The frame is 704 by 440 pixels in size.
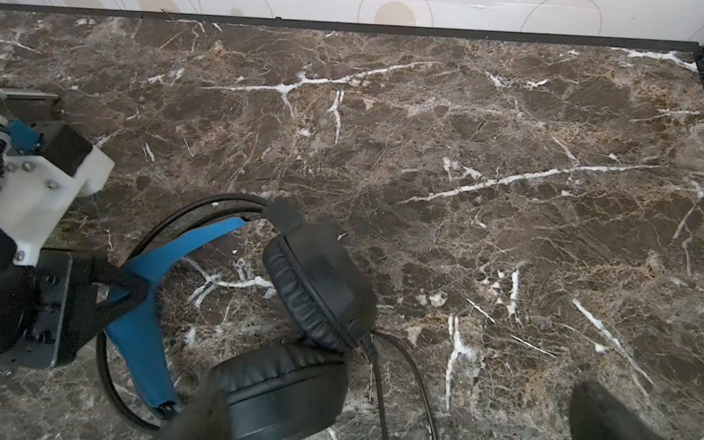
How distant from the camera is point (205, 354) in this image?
0.354 m

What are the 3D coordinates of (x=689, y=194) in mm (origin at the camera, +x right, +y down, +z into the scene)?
(345, -23, 333)

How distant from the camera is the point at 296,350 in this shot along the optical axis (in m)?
0.256

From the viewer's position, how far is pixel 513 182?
0.366 metres

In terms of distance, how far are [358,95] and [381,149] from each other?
2.98 inches

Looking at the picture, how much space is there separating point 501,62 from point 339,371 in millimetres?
372

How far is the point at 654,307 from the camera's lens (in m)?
0.305

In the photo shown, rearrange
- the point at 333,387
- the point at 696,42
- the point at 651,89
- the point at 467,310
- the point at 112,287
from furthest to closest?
the point at 696,42, the point at 651,89, the point at 467,310, the point at 112,287, the point at 333,387

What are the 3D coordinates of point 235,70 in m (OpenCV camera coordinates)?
(-0.140, -0.174, 0.470)

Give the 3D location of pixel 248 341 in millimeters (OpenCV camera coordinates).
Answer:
(-87, 99, 352)

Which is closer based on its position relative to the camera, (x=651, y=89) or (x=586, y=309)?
(x=586, y=309)

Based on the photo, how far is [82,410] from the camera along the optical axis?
0.354 m

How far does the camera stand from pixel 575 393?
3.52 inches

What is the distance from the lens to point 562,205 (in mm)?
350

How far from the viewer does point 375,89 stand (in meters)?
0.433

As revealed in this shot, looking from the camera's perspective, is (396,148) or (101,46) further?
(101,46)

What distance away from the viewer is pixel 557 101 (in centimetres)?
39.2

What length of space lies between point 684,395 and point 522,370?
0.132 metres

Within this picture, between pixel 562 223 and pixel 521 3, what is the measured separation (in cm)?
27.5

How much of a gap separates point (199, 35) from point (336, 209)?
0.304 m

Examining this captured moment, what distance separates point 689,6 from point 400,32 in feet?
1.169

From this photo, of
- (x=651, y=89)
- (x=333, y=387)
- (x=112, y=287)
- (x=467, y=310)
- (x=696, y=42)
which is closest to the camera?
(x=333, y=387)
